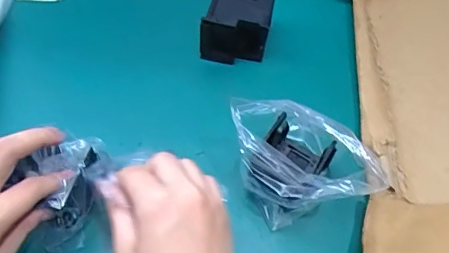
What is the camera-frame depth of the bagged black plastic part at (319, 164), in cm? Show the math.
Opposite edges: (234, 97), (284, 227)
Real span across the line of sight ≈ 12.4 cm
Apparent span = √((284 - 234)² + (227 - 97)²) = 139 px
Focal length ≈ 460 px
Distance from the camera = focal length × real span / apparent span = 460 × 12.4 / 139 = 41.0 cm
